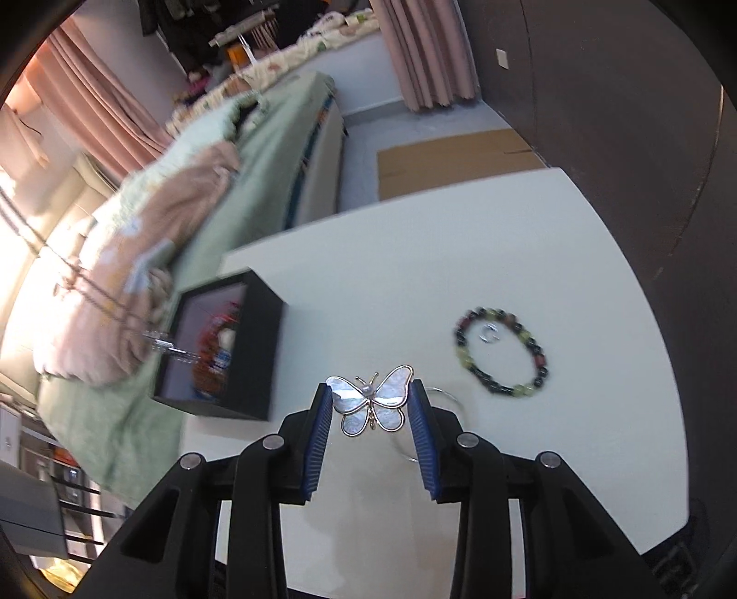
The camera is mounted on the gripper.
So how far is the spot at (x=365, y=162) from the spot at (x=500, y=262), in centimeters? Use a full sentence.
The direct distance between the spot at (x=365, y=162) and the spot at (x=500, y=262) works out to 120.6 cm.
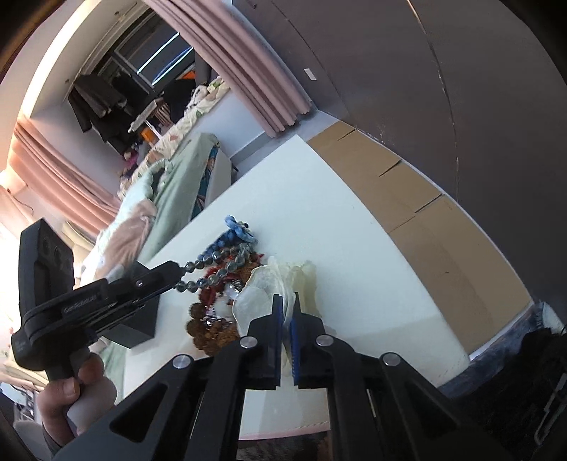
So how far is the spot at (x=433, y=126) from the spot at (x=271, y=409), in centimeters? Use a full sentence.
The direct distance between the spot at (x=433, y=126) and the spot at (x=271, y=409) works out to 68.1 cm.
